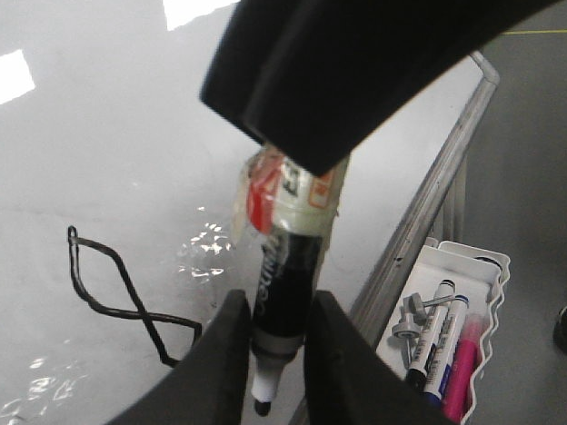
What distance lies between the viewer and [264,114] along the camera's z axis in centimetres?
8.8

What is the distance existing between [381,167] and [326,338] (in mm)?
225

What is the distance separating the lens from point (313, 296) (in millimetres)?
109

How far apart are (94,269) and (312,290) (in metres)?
0.09

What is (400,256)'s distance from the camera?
0.877 feet

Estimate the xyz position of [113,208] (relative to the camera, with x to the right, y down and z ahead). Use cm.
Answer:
(-6.7, -0.2, 17.7)

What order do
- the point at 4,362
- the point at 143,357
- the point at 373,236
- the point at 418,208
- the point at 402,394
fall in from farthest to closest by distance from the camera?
the point at 418,208 → the point at 373,236 → the point at 143,357 → the point at 4,362 → the point at 402,394

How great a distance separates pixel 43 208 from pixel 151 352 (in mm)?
64

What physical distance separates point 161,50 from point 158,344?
5.71 inches

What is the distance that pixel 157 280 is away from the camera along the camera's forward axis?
0.576 feet

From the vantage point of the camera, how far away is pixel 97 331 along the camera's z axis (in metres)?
0.15

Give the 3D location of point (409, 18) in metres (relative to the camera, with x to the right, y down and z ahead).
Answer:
(0.022, -0.034, 0.078)

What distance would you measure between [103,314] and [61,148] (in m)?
0.07

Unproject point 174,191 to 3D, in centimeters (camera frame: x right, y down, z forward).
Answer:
(-4.8, -0.9, 19.8)

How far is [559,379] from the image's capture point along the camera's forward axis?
1091mm

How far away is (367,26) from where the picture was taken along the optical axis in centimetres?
8.0

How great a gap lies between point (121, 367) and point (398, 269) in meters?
0.16

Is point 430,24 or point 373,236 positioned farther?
point 373,236

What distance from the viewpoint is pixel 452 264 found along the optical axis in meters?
0.49

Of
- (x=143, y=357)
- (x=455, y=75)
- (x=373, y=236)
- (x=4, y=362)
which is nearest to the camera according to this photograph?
(x=4, y=362)

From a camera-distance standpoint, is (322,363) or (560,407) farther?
(560,407)

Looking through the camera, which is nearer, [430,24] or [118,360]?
[430,24]

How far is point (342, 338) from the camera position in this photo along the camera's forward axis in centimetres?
8.9
